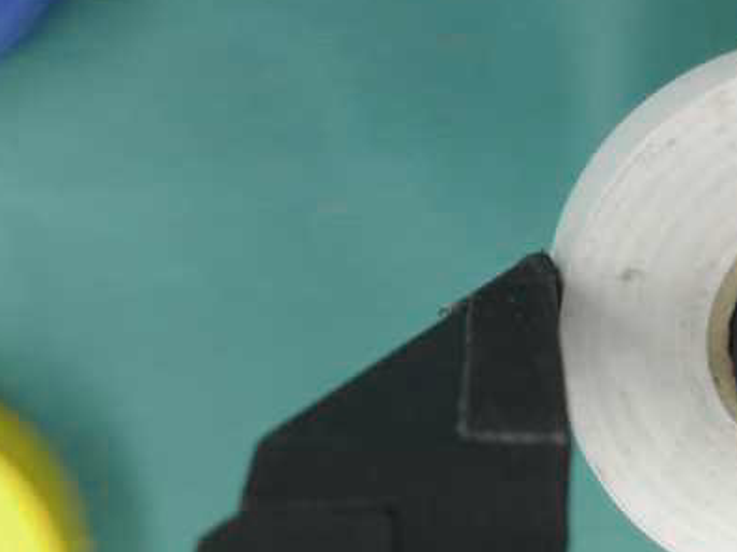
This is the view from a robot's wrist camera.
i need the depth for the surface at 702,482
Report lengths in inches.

~6.2in.

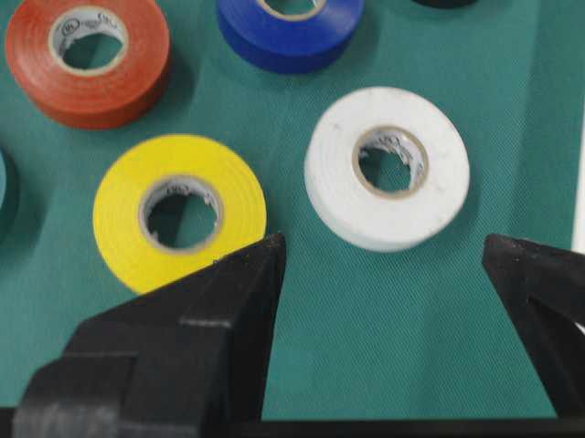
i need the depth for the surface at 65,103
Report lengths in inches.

~10.4in.

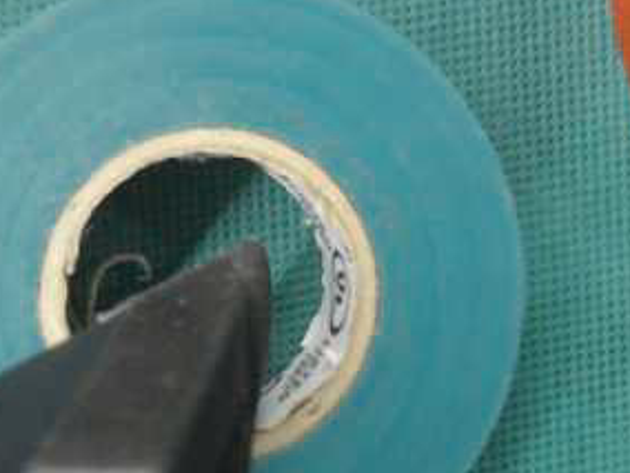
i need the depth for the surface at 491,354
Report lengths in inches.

~6.5in.

